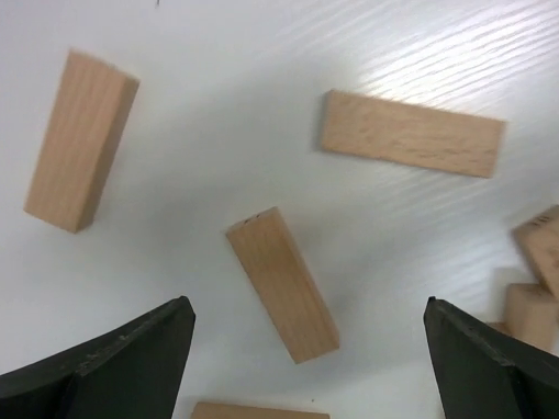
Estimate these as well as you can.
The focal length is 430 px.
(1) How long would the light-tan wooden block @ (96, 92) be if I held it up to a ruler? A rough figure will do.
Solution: 76 mm
